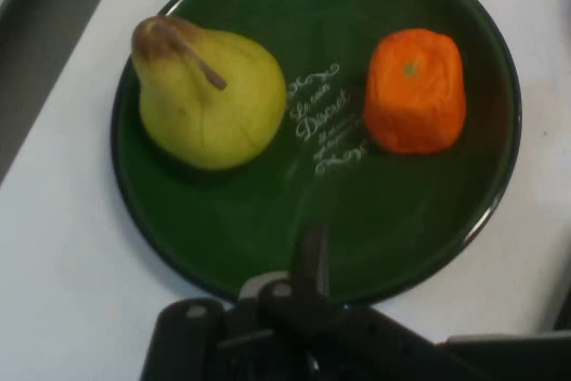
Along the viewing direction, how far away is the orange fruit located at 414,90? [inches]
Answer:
approx. 13 in
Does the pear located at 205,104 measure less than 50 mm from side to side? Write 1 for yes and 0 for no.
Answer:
0
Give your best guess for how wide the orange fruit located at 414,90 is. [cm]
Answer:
approx. 5 cm
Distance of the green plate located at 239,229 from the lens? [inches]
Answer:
approx. 14 in
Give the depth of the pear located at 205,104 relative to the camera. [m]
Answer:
approx. 0.32 m
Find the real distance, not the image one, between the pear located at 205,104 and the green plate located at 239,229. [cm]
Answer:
approx. 8 cm
